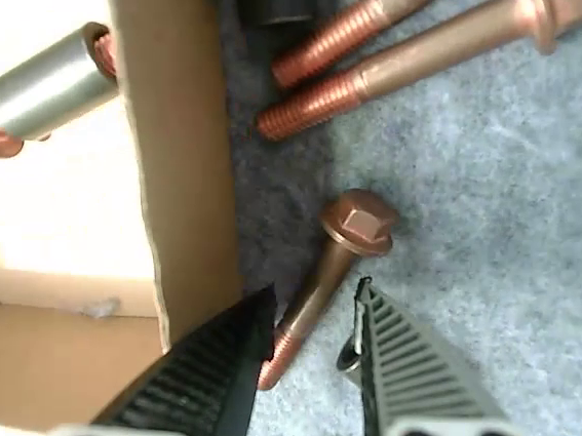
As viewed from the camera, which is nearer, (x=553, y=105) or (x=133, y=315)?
(x=553, y=105)

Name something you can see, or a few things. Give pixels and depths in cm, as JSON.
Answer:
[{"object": "loose copper bolt", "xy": [323, 277], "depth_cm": 13.1}]

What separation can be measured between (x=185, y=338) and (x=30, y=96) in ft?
0.240

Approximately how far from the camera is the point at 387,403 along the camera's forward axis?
3.32 inches

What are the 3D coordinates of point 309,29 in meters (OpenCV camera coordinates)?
(0.005, -0.047, 0.116)

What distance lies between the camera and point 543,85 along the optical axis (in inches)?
4.27

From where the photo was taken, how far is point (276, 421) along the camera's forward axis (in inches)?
6.40

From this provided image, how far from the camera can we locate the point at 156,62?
89 millimetres

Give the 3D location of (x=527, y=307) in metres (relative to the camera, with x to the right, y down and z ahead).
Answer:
(0.066, 0.025, 0.127)

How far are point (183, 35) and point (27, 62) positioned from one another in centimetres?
4.9

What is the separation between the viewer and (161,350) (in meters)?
0.136

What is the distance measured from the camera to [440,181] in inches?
4.77

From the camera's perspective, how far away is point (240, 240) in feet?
0.463

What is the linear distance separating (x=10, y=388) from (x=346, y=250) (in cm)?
9.8

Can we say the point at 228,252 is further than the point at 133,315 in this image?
No

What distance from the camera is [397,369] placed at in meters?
0.093

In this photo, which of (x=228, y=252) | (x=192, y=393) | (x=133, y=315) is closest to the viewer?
(x=192, y=393)

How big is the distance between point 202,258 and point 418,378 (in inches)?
2.25
